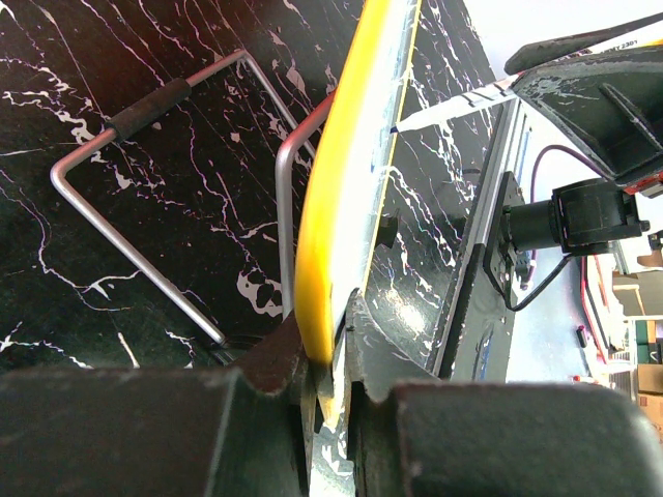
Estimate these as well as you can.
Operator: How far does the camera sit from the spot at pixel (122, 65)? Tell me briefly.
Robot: The camera is separated from the spot at pixel (122, 65) by 0.199 m.
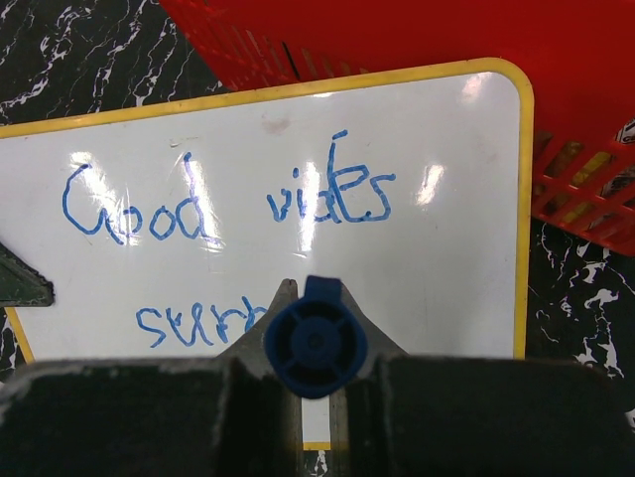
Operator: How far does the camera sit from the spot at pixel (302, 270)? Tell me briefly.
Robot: The camera is separated from the spot at pixel (302, 270) by 0.205 m.
